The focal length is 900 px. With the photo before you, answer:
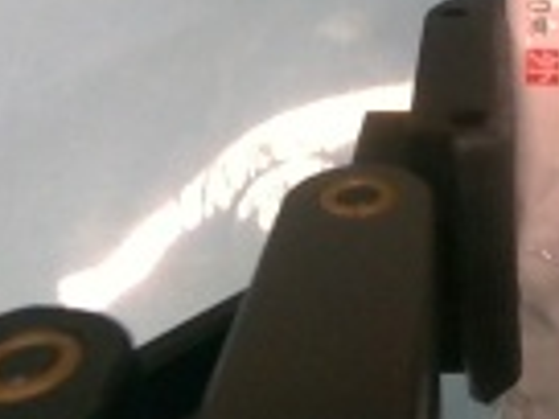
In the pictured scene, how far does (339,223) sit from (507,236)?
0.018m

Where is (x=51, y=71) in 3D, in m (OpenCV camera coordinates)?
(-0.036, -0.023, 0.160)

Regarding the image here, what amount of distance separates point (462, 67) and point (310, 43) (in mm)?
60

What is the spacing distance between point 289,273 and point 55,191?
92 millimetres

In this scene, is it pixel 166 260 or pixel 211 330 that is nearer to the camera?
pixel 211 330

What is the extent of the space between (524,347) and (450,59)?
0.103 ft

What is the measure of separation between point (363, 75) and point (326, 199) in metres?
0.069

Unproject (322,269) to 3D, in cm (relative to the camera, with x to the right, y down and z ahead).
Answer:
(0.4, 0.5, 7.2)

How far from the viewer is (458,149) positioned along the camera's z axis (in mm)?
81

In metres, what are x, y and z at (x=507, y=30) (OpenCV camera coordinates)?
(0.025, -0.019, 0.094)

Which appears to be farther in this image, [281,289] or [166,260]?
[166,260]

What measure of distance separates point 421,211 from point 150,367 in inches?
0.99

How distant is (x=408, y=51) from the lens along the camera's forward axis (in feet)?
0.476

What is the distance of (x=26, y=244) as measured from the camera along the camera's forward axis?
0.517ft

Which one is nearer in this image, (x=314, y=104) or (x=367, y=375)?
(x=367, y=375)

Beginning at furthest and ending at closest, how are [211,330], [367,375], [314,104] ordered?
[314,104], [211,330], [367,375]

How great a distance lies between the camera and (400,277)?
70 millimetres

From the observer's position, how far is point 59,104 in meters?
0.159

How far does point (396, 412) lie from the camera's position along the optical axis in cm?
5.8

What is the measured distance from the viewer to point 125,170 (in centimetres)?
15.5

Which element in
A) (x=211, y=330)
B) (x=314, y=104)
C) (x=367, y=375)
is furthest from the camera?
(x=314, y=104)

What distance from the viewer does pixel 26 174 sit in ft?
0.521

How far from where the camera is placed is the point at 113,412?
6.7cm
